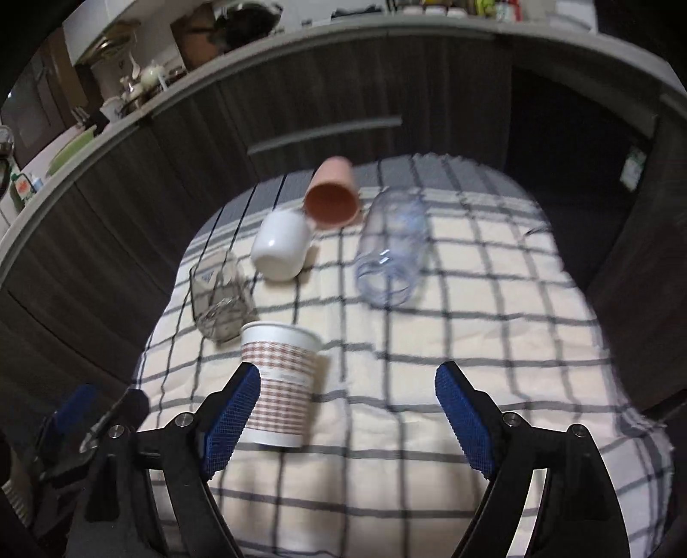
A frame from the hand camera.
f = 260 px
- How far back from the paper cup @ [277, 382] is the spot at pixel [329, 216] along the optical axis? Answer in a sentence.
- Along the optical axis, the spot at pixel [329, 216] is offset behind the paper cup @ [277, 382] by 168 millimeters.
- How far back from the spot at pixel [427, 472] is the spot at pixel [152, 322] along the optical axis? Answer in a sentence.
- Along the optical axis, the spot at pixel [152, 322] is offset behind the spot at pixel [427, 472] by 645 millimeters.
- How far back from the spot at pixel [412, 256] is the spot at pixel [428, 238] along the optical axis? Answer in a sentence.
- Along the optical axis, the spot at pixel [428, 238] is offset behind the spot at pixel [412, 256] by 77 millimeters.
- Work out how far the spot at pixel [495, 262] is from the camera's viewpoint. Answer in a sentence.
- The picture puts the spot at pixel [495, 262] at a depth of 272 millimeters.
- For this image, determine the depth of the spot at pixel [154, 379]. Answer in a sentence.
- From where the picture was taken, the spot at pixel [154, 379] is about 265 millimeters away.
